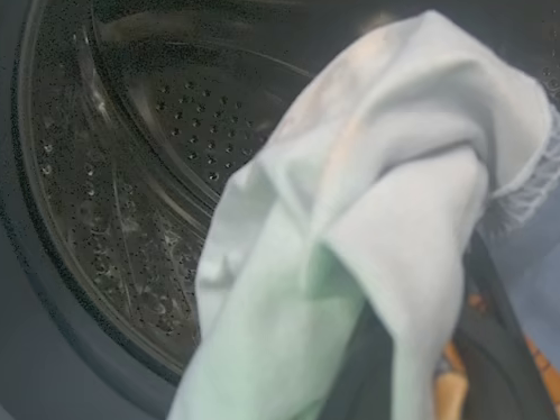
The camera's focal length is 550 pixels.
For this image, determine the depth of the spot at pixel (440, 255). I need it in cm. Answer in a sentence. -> Seen from the camera, the spot at pixel (440, 255) lies at a depth of 7.1 centimeters.
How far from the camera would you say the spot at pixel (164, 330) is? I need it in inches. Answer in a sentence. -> The spot at pixel (164, 330) has a depth from the camera of 12.2 inches.
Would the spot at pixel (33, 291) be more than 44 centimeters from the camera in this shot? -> nope
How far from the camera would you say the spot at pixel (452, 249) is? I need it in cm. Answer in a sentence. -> The spot at pixel (452, 249) appears at a camera distance of 7.2 centimeters.
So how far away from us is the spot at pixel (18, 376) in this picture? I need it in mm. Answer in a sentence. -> The range from the camera to the spot at pixel (18, 376) is 222 millimeters.
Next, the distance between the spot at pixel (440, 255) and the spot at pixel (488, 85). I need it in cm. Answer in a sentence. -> The real-world distance between the spot at pixel (440, 255) and the spot at pixel (488, 85) is approximately 2.5 centimeters.
